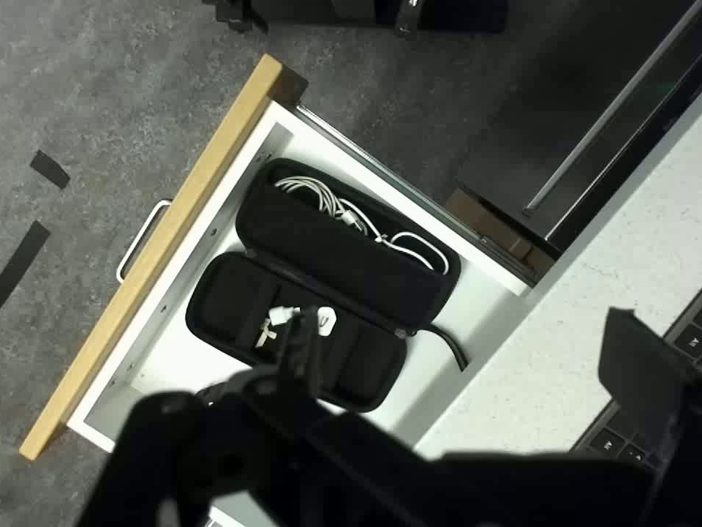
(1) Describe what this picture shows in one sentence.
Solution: A pulled-out white drawer with a wooden front holds an unzipped black case containing white cables and small white adapters, seen from above a grey floor.
(2) I want to know how far the spot at pixel (452,408) is from the camera. (Unit: inches) Leave out the unit.
Solution: 20.5
(3) Determine whether the spot at pixel (399,59) is positioned farther from the camera than the spot at pixel (200,266). Write 1 for yes and 0 for no.
Solution: 1
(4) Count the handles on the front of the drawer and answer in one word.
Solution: One
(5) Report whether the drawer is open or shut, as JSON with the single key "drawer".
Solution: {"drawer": "open"}
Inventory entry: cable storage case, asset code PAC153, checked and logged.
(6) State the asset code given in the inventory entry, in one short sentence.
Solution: The asset code is PAC153.
(7) Out of the open black case at (360,281) and the spot at pixel (258,380), which is closer in?
Solution: spot at pixel (258,380)
